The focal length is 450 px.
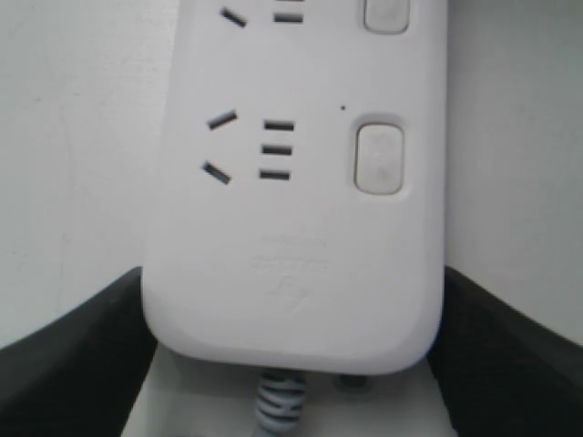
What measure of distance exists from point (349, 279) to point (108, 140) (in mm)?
92

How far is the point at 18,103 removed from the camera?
149 mm

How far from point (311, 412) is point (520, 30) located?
13.5 cm

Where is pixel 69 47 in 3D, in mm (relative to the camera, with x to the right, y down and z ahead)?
(-74, -51, 152)

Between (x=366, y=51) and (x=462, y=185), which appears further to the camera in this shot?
(x=462, y=185)

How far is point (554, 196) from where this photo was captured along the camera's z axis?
13.6 cm

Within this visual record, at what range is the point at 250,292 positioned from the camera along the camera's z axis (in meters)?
0.10

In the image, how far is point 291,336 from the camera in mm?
98

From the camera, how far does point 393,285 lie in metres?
0.10

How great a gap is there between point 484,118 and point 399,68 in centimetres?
4.6

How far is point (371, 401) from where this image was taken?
126 millimetres

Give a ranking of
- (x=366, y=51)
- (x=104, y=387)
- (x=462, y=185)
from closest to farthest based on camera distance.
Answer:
(x=104, y=387) < (x=366, y=51) < (x=462, y=185)

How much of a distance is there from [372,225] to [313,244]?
0.01 meters

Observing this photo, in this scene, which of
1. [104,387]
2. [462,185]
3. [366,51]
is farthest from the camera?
[462,185]

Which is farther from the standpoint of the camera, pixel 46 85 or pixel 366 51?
pixel 46 85

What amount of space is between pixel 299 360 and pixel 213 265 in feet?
0.09

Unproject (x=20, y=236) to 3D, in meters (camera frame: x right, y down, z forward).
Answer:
(-0.083, 0.012, 0.140)

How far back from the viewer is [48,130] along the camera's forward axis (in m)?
0.15

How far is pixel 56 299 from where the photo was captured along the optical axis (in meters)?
0.14

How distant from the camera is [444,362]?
0.360 ft

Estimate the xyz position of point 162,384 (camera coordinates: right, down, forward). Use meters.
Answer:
(-0.036, 0.053, 0.130)

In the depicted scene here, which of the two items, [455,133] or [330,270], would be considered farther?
[455,133]
